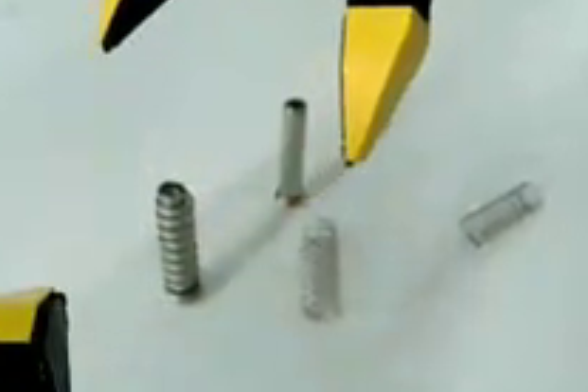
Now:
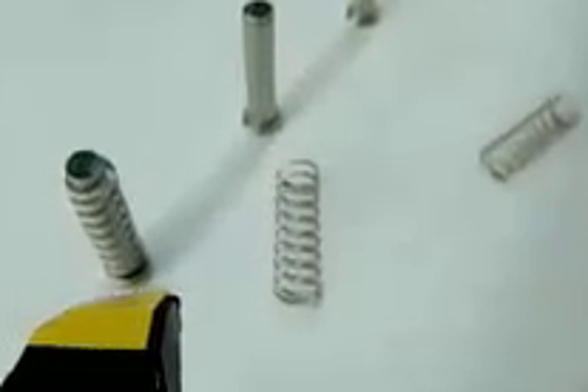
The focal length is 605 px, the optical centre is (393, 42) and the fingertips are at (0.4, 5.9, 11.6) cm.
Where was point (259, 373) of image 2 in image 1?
[285, 371]
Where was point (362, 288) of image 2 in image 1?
[368, 320]
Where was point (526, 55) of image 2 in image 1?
[501, 155]
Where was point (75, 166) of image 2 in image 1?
[166, 190]
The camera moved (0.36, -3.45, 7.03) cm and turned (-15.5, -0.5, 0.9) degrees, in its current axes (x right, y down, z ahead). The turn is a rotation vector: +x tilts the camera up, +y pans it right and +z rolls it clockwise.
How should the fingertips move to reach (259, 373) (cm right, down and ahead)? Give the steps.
Same point in image 1: (285, 371)
Lens distortion: significant, but it mostly cancels in the depth
Without the rotation = (285, 371) rotated by (15.5, 0.5, -0.9) degrees = (304, 183)
Parallax in y = 183 - 373 = -190 px
Pixels from centre = 183 - 42 = 141 px
Depth = (focal length * move down - pixels from centre * move ahead) / parallax = (605 * (-3.45) - 141 * 7.03) / (-190) = (-2087.25 - 991.23) / (-190) = -3078.48 / (-190) = 16.2 cm
Right of the camera: about -4.1 cm
Down from the camera: about 10.1 cm
From the fingertips = (right, down, depth) - fingertips = (-4.1, 10.1, 16.2) - (0.4, 5.9, 11.6) = (-4.5, 4.2, 4.6) cm
Is that point where the fingertips would close? no
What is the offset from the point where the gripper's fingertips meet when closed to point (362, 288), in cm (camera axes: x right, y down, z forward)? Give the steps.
Same point in image 1: (368, 320)
Lens distortion: significant, but it mostly cancels in the depth
Without the rotation = (368, 320) rotated by (15.5, 0.5, -0.9) degrees = (378, 140)
Parallax in y = 140 - 288 = -148 px
Pixels from centre = 140 - 42 = 98 px
Depth = (focal length * move down - pixels from centre * move ahead) / parallax = (605 * (-3.45) - 98 * 7.03) / (-148) = (-2087.25 - 688.94) / (-148) = -2776.19 / (-148) = 18.8 cm
Right of the camera: about -1.1 cm
Down from the camera: about 8.1 cm
From the fingertips = (right, down, depth) - fingertips = (-1.1, 8.1, 18.8) - (0.4, 5.9, 11.6) = (-1.5, 2.2, 7.2) cm
Is that point where the fingertips would close? no
